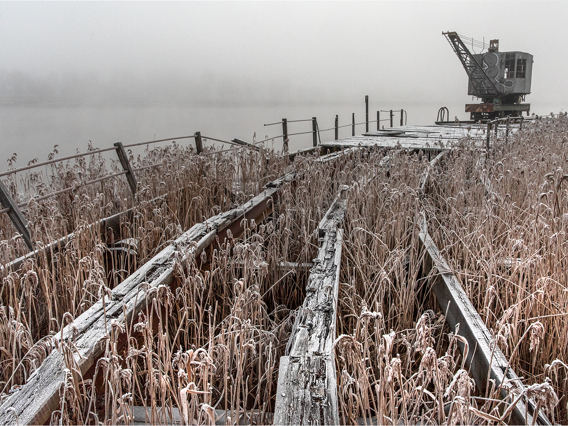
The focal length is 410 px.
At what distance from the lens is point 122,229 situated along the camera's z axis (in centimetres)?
335

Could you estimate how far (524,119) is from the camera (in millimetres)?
15752

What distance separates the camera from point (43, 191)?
12.4 ft

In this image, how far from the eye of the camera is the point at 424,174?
4.18 meters

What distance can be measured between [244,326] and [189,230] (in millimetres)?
1486

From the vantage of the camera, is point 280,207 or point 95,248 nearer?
point 95,248

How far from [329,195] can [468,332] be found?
8.88 feet

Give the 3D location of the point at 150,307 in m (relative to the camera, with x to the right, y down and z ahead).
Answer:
(-0.66, 0.47, 2.00)

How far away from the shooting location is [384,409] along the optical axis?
49.0 inches

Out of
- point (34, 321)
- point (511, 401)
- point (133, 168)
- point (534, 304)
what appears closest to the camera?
point (511, 401)

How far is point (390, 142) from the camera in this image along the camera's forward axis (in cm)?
884

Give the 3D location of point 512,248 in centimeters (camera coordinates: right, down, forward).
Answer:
(122, 19, 217)

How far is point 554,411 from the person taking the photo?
1562 mm

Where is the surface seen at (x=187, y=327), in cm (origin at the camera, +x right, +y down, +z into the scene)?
(-40, 48, 168)

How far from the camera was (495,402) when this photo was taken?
53.6 inches

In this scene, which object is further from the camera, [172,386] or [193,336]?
[193,336]

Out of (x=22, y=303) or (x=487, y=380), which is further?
(x=22, y=303)

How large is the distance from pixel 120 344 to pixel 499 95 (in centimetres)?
2115

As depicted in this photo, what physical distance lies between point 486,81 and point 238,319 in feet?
69.8

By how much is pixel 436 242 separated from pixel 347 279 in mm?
763

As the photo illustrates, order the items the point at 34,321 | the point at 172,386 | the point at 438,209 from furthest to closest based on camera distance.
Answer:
the point at 438,209 → the point at 34,321 → the point at 172,386

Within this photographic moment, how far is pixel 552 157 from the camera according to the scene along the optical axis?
4.80 m

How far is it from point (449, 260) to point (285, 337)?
3.37 ft
